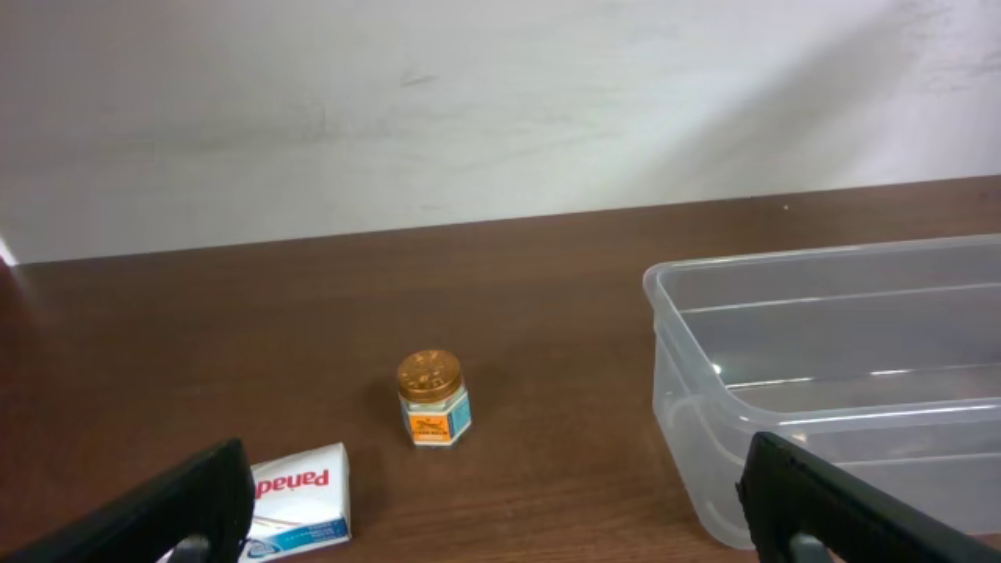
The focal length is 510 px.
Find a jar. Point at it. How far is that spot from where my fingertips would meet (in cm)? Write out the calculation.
Where the fingertips would meet: at (497, 462), depth ≈ 9.5 cm
Jar: at (432, 388), depth ≈ 29.2 cm
Ahead = object depth - fingertip depth = 29.2 - 9.5 = 19.7 cm
Right of the fingertips ≈ -3.9 cm
Down from the fingertips ≈ 2.7 cm
Straight-line distance = sqrt(ahead^2 + right^2 + down^2) = sqrt(19.7^2 + (-3.9)^2 + 2.7^2) = 20.3 cm
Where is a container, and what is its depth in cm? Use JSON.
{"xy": [829, 346], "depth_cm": 32.6}
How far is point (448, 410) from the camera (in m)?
0.30
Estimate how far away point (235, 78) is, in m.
0.53
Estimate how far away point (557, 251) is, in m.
0.54
